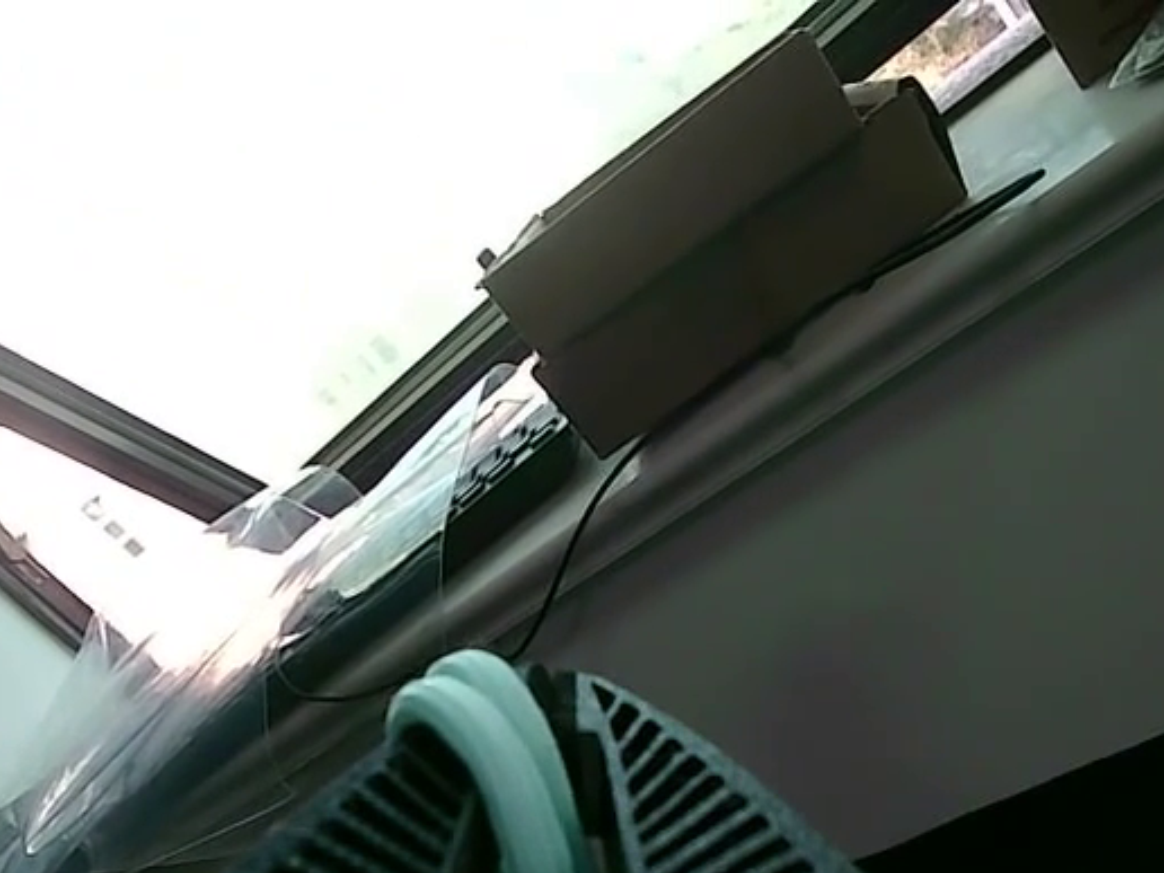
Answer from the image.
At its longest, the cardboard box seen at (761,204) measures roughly 172 millimeters.
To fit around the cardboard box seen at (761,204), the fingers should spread 90 millimeters.
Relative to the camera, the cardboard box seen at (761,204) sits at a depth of 379 millimeters.
